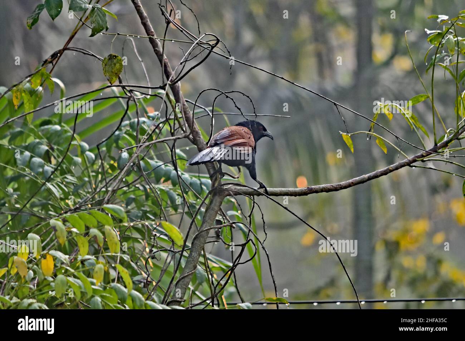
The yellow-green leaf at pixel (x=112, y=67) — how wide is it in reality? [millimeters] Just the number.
69
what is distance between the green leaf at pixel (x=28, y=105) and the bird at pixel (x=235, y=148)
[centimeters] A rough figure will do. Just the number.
80
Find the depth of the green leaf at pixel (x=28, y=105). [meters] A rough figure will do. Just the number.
2.32
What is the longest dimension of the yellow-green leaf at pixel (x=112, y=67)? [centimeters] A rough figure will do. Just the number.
10
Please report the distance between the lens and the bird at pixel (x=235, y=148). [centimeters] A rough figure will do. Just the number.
258
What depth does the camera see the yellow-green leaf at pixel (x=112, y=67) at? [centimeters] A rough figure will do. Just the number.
219
